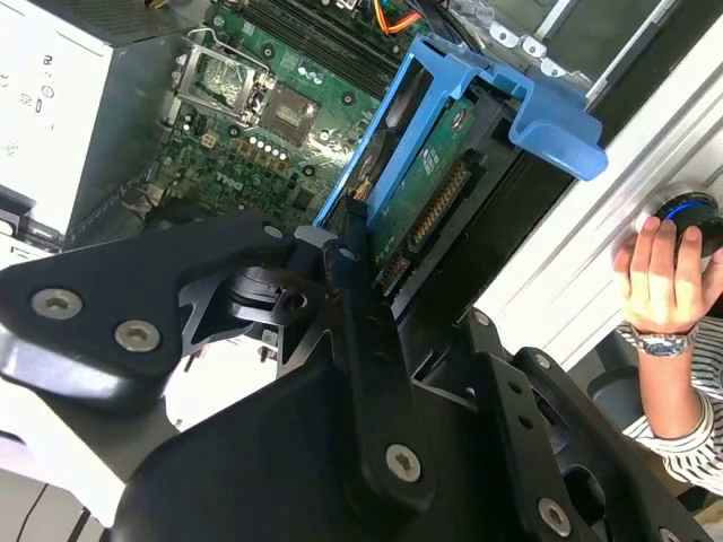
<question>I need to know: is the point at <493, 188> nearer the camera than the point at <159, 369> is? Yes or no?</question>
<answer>No</answer>
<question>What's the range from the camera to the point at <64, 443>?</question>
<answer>2.4 inches</answer>
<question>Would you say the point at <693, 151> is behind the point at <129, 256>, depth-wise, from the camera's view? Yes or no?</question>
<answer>Yes</answer>
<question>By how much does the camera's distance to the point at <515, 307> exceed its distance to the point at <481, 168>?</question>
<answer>16.7 inches</answer>
